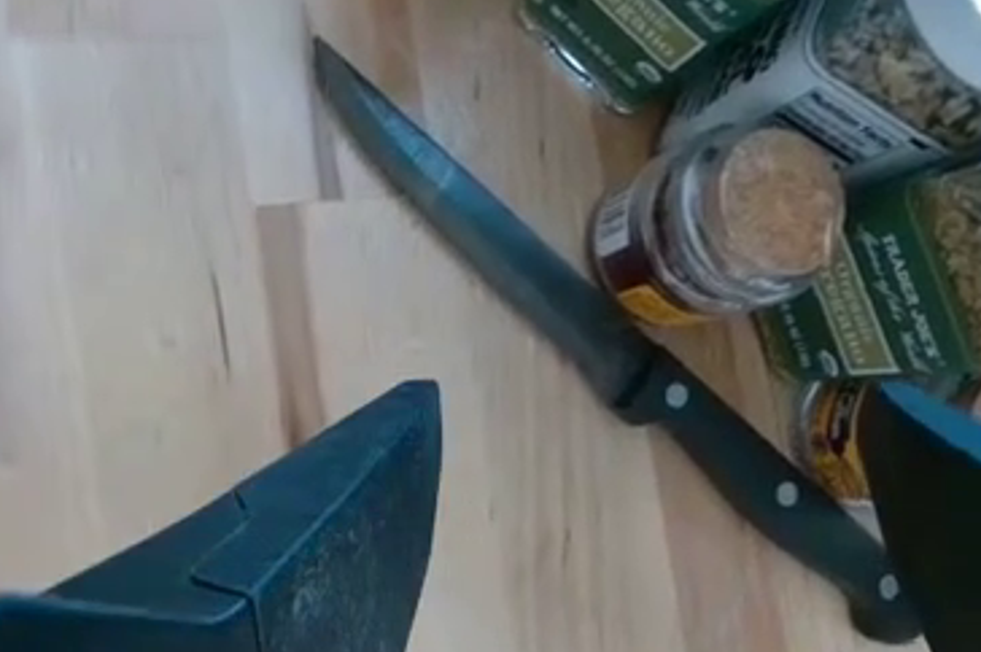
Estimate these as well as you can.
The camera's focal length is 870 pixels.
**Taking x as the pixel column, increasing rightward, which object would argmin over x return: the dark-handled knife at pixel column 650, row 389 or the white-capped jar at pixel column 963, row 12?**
The dark-handled knife.

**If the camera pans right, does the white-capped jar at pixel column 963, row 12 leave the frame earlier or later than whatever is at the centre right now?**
Later.

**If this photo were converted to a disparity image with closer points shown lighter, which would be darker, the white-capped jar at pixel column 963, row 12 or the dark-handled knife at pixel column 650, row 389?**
The dark-handled knife.

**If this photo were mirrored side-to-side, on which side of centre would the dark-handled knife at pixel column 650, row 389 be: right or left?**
Left.

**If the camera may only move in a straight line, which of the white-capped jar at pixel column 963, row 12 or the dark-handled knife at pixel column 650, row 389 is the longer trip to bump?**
The dark-handled knife.

